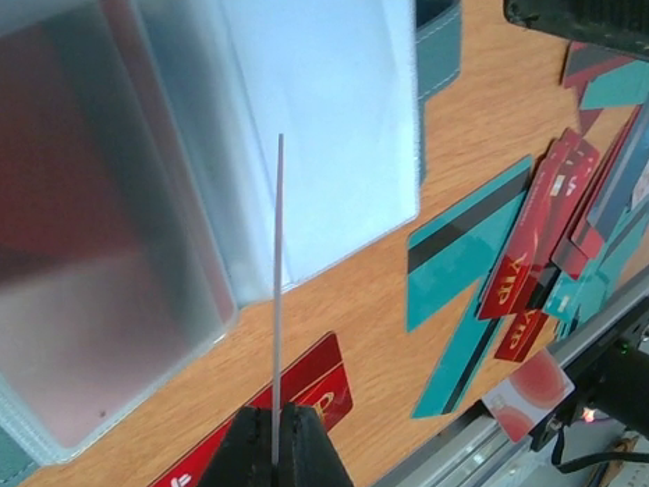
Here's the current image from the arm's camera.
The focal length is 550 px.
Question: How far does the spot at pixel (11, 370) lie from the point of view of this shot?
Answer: Roughly 10.4 centimeters

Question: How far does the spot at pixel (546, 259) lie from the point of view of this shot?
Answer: Roughly 31.5 centimeters

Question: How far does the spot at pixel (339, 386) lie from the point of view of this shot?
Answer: Roughly 22.0 centimeters

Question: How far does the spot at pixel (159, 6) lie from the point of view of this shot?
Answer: Roughly 9.8 centimeters

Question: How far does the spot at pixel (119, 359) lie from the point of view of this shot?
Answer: Roughly 12.2 centimeters

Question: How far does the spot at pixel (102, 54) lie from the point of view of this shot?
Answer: Roughly 9.4 centimeters

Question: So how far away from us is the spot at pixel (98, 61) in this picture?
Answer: Roughly 9.4 centimeters

